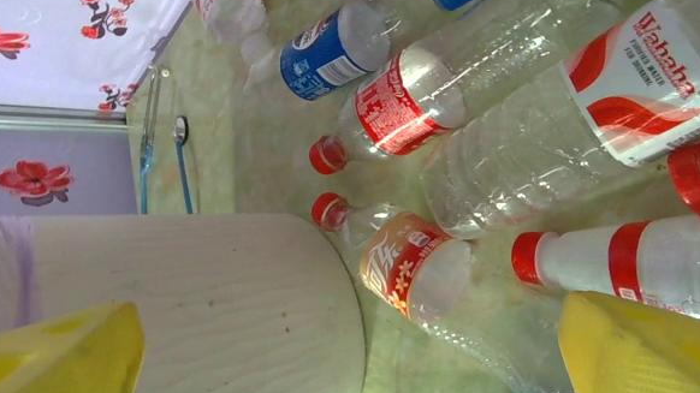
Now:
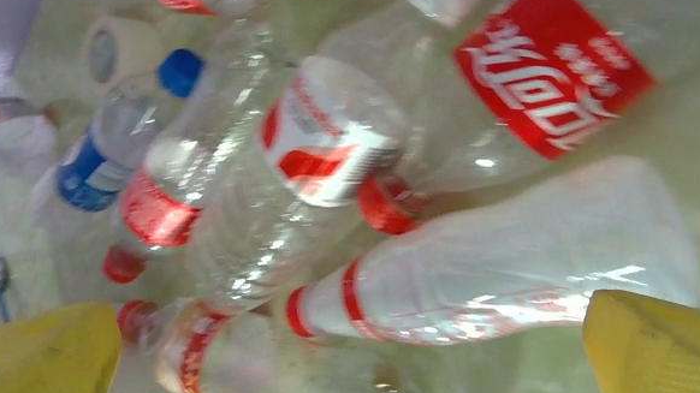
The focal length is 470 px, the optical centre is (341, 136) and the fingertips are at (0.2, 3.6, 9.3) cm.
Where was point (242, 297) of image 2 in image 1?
[478, 225]
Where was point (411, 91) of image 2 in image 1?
out of view
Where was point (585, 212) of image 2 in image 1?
out of view
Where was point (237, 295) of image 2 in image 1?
[475, 222]
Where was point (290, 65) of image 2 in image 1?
[606, 0]
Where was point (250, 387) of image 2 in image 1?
[441, 307]
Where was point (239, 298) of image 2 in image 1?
[474, 226]
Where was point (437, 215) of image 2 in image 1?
out of view
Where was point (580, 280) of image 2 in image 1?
out of view
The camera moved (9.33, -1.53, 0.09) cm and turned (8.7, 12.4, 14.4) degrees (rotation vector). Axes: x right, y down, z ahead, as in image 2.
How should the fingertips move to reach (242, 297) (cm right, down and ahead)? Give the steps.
Same point in image 1: (478, 225)
Lens distortion: small
With the camera's turn undone = (478, 225) rotated by (-8.7, -12.4, -14.4) degrees = (403, 271)
Shift in x = 403 − 242 = 161 px
Pixels from centre = 403 − 341 = 62 px
Depth = (focal length × move right − pixels from centre × move ahead) ÷ shift = (470 × 9.33 − 62 × 0.09) ÷ 161 = (4385.1 − 5.58) ÷ 161 = 4379.52 ÷ 161 = 27.2 cm
Right of the camera = (x − centre x) × depth ÷ focal length = (242 − 341) × 27.2 ÷ 470 = -5.7 cm
Down from the camera = (y − centre y) × depth ÷ focal length = (297 − 136) × 27.2 ÷ 470 = 9.3 cm
Offset = (right, down, depth) − fingertips = (-5.7, 9.3, 27.2) − (0.2, 3.6, 9.3) = (-5.9, 5.7, 17.9) cm
Between the fingers? no
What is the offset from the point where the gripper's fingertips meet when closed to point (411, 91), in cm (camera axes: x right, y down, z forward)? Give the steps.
Same point in image 1: out of view, so can't triangulate
Depth ≈ 21.5 cm
Right of the camera = (x − centre x) × depth ÷ focal length = (411 − 341) × 21.5 ÷ 470 = 3.2 cm
Down from the camera = (y − centre y) × depth ÷ focal length = (91 − 136) × 21.5 ÷ 470 = -2.1 cm
Offset = (right, down, depth) − fingertips = (3.2, -2.1, 21.5) − (0.2, 3.6, 9.3) = (3.0, -5.7, 12.2) cm
Between the fingers? no
